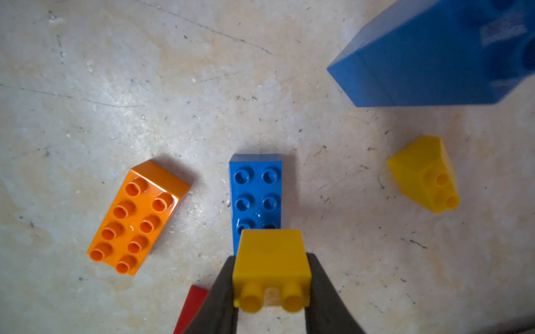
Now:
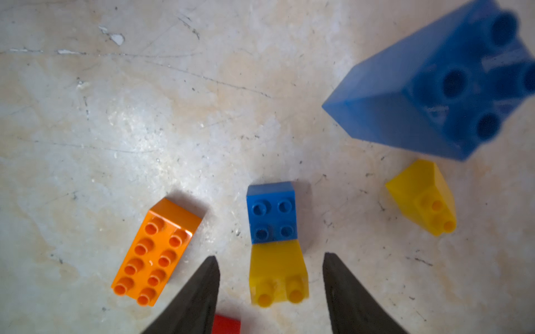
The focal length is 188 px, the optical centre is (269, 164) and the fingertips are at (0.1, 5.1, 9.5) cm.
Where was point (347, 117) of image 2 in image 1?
[355, 76]
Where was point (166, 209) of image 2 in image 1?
[151, 171]
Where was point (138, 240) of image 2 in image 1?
[118, 201]
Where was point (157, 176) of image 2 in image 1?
[142, 136]
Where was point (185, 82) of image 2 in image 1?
[176, 28]
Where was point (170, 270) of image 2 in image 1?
[153, 237]
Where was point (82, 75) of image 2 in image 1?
[55, 8]
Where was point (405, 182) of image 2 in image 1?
[410, 156]
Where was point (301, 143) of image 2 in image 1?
[302, 109]
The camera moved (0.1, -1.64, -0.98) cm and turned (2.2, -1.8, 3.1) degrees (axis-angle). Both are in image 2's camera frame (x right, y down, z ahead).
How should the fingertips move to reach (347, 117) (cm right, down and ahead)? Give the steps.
Same point in image 1: (355, 76)
Lens distortion: small
With the camera's turn undone = (355, 76) rotated by (-2.2, 1.8, -3.1) degrees = (356, 79)
Shift in y = 79 - 117 = -38 px
Pixels from centre = 79 - 164 = -85 px
Depth = (focal length × move down - pixels from centre × move ahead) / shift = (188 × (-1.64) - (-85) × (-0.98)) / (-38) = (-308.32 - 83.3) / (-38) = -391.62 / (-38) = 10.3 cm
Right of the camera ≈ 4.3 cm
Down from the camera ≈ -2.4 cm
From the fingertips = (right, down, depth) - fingertips = (4.3, -2.4, 10.3) - (0.1, 5.1, 9.5) = (4.2, -7.5, 0.8) cm
If I closed now, would that point be between the fingertips? no
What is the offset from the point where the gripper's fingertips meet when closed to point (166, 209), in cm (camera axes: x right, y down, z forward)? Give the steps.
Same point in image 1: (151, 171)
Lens distortion: small, but non-square pixels can throw off triangulation
Depth by eye ≈ 12.8 cm
Right of the camera ≈ -7.0 cm
Down from the camera ≈ 2.9 cm
From the fingertips = (right, down, depth) - fingertips = (-7.0, 2.9, 12.8) - (0.1, 5.1, 9.5) = (-7.1, -2.2, 3.3) cm
If I closed now, would that point be between the fingertips? no
